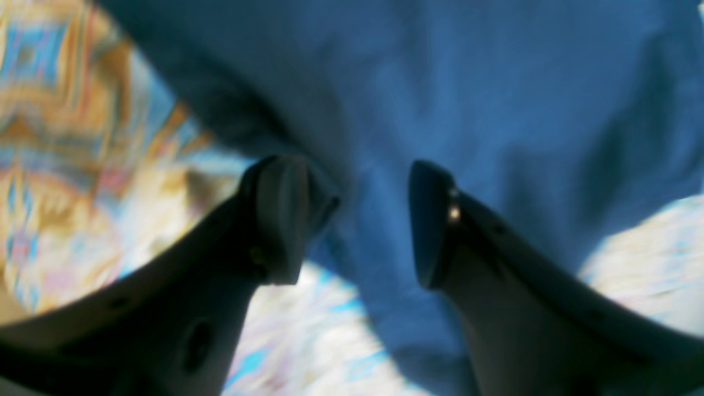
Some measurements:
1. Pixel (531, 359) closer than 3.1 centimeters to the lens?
no
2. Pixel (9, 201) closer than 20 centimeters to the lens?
yes
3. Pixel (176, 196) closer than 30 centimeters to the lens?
yes
